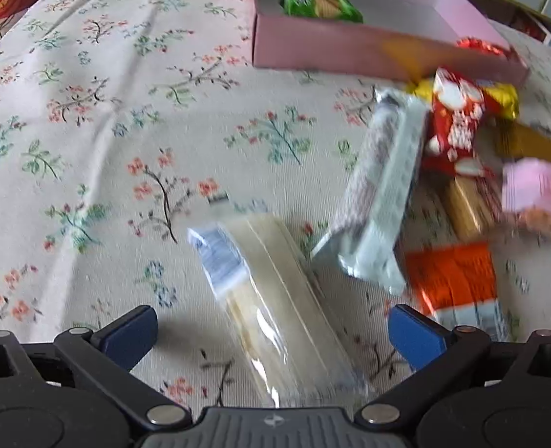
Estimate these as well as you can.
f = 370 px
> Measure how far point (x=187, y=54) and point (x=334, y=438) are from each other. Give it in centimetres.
About 27.6 centimetres, straight-line.
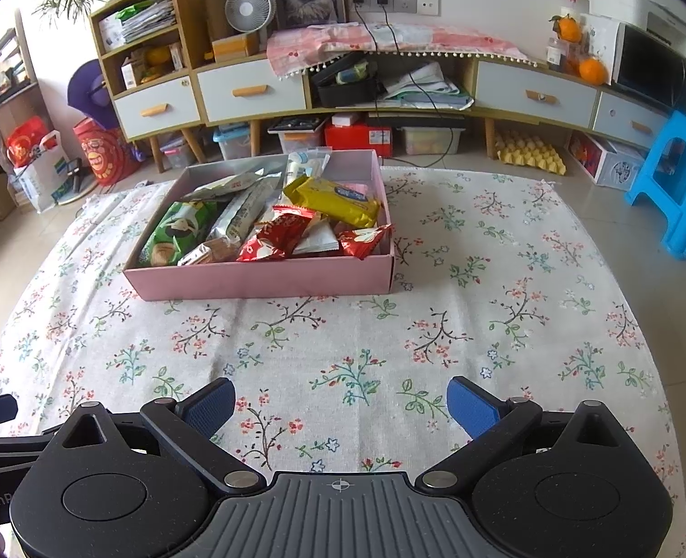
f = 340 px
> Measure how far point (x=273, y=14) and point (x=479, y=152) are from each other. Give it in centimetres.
About 89.2 centimetres, straight-line.
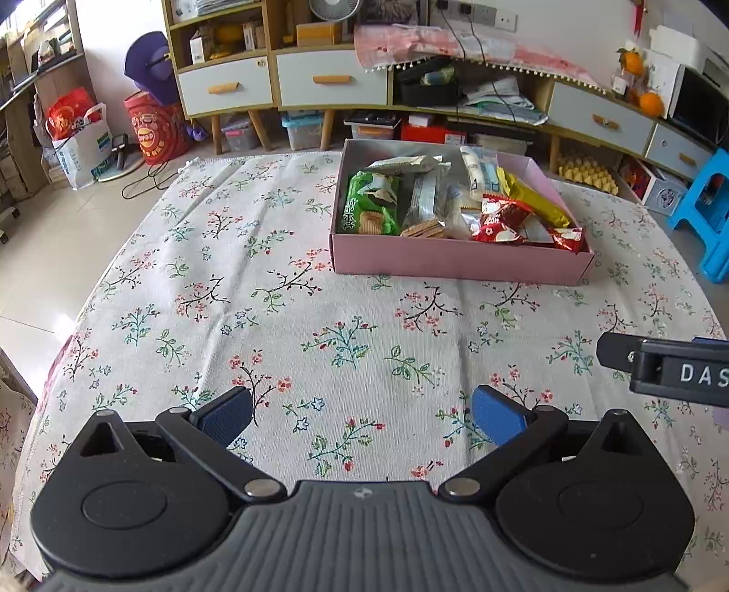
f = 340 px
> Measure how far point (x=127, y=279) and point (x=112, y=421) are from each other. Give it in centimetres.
About 30.9 centimetres, straight-line.
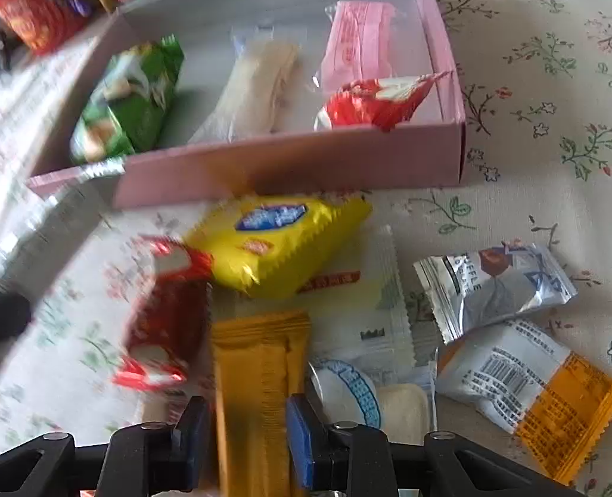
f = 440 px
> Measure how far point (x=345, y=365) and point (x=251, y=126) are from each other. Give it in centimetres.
About 14.4 centimetres, straight-line.
